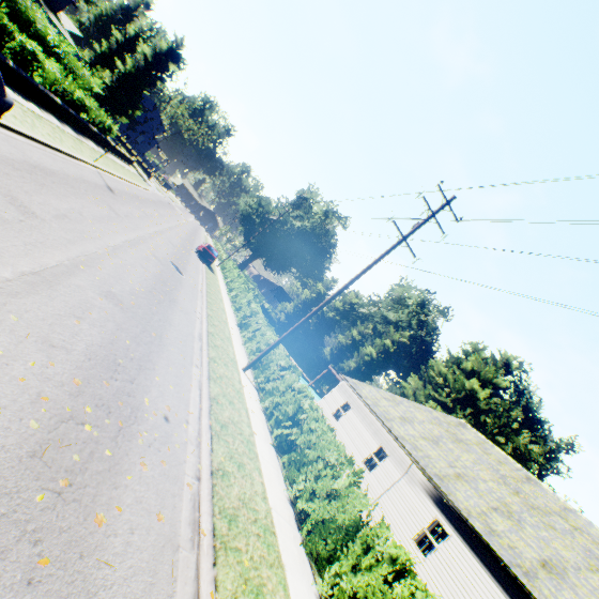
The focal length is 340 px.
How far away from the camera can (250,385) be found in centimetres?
1376

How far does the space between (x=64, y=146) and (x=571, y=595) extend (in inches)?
1019

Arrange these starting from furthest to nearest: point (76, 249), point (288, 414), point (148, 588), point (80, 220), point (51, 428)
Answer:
1. point (288, 414)
2. point (80, 220)
3. point (76, 249)
4. point (51, 428)
5. point (148, 588)

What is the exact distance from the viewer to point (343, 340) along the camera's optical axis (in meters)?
53.0

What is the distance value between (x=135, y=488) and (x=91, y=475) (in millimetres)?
695

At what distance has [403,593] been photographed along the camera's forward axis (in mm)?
5812

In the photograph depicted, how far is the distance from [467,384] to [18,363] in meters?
52.4

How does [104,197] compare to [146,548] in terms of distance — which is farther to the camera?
[104,197]

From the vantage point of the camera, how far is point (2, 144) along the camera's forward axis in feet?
28.8

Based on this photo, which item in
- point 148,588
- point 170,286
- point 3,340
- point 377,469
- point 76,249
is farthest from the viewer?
point 377,469

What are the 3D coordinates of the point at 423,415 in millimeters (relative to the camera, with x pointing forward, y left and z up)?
(23318, -8285, -7757)

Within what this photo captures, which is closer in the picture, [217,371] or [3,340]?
[3,340]

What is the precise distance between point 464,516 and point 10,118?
72.7ft

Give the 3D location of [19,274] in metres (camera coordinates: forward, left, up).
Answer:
(5.50, 4.54, 0.41)

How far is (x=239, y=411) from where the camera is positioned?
10136 mm

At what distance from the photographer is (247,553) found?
5520 millimetres

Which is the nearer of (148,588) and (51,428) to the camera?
(148,588)

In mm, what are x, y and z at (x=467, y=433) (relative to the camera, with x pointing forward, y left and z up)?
(22280, -10759, -8548)

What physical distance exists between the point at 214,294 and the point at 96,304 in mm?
15918

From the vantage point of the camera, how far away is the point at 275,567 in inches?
235

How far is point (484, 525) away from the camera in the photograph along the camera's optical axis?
14.3 metres

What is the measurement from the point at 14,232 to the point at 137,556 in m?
5.87

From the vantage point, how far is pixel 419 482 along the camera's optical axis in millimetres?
17104
